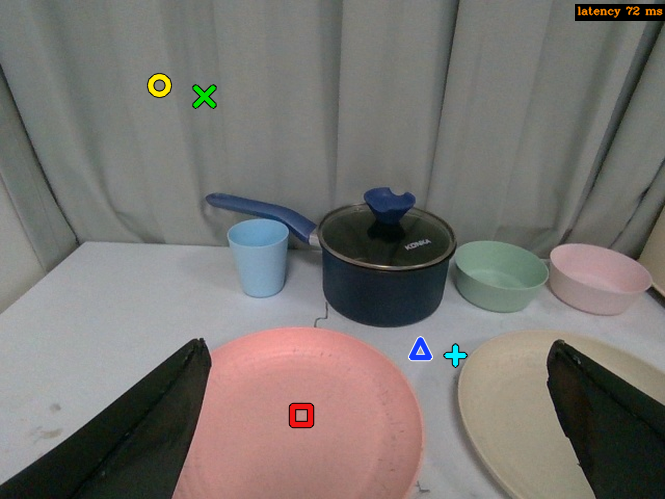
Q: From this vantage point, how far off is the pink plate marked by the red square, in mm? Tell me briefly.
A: 389 mm or so.
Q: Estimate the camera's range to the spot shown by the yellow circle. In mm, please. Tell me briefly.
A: About 493 mm.
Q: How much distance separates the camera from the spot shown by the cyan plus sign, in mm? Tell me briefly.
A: Maybe 467 mm.
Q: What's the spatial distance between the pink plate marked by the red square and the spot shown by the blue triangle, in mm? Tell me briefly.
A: 163 mm
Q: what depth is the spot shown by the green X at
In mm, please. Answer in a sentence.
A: The camera is 518 mm from the spot shown by the green X.
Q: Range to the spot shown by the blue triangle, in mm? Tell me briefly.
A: Roughly 477 mm from the viewpoint.
